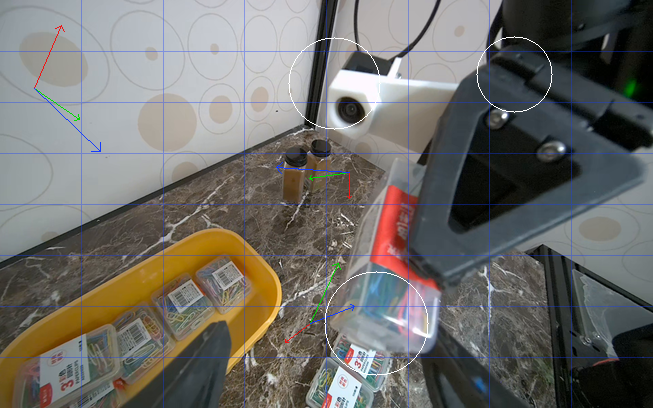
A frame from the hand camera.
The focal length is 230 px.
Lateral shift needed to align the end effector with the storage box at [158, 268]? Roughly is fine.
left by 214 mm
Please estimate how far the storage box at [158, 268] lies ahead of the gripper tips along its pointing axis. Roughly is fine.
167 mm
